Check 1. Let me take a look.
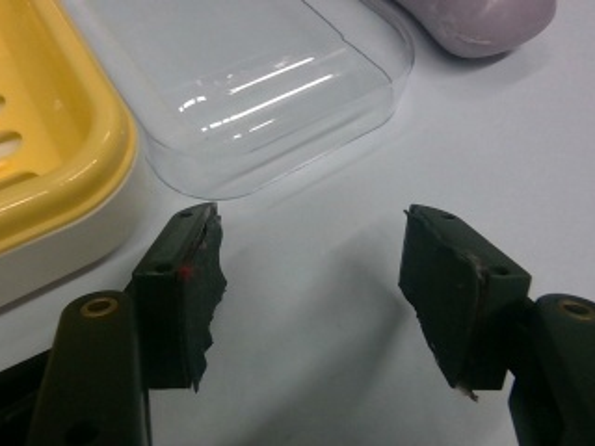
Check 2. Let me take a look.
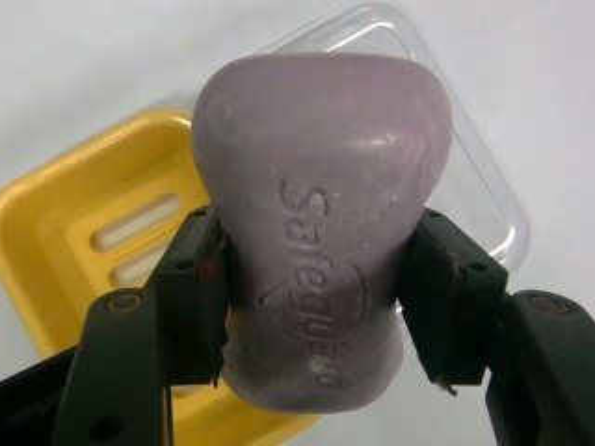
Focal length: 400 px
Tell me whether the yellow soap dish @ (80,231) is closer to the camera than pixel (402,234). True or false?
False.
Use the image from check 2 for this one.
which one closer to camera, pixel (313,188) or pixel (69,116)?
pixel (313,188)
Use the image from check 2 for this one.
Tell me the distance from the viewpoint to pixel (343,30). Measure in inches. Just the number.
7.1
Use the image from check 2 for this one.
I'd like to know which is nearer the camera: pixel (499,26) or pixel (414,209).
pixel (414,209)
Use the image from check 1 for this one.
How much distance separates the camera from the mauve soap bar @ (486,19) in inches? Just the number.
5.7
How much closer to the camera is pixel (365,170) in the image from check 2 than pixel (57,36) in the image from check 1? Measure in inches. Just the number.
0.9
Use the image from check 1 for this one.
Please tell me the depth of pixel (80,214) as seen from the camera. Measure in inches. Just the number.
3.1
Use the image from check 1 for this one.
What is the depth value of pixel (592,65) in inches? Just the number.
6.9
